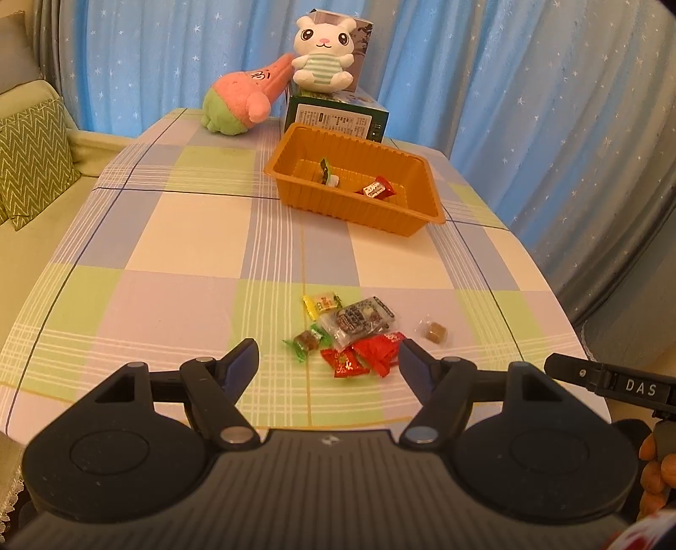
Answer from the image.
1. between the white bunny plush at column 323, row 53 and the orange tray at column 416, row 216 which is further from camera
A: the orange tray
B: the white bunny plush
B
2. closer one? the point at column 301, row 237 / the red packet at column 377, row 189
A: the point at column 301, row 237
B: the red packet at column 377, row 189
A
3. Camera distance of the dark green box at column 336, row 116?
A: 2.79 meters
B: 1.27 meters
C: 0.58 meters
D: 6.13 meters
C
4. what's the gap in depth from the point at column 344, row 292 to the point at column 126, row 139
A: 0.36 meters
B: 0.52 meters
B
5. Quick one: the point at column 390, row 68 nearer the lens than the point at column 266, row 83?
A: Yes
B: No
B
